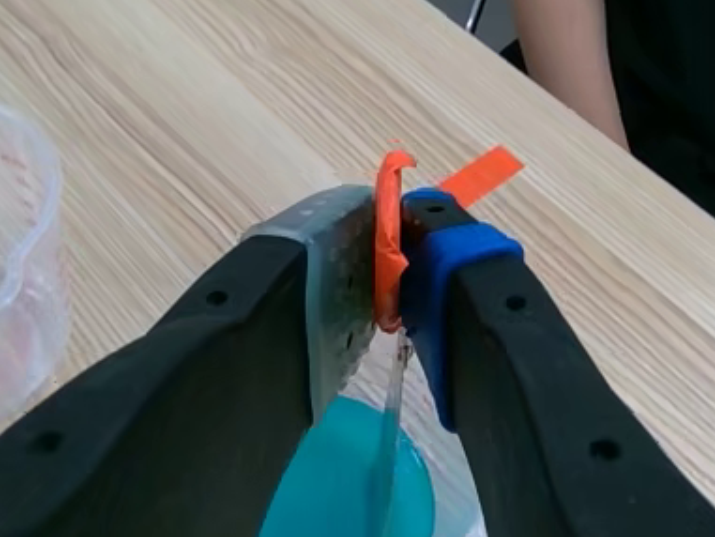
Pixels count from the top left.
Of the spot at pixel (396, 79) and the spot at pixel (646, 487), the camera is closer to the spot at pixel (646, 487).
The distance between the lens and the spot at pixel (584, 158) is 412 millimeters.
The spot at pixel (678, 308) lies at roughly 357 millimeters from the camera.
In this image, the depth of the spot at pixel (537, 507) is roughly 67 millimeters.
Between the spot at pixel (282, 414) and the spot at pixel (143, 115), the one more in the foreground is the spot at pixel (282, 414).
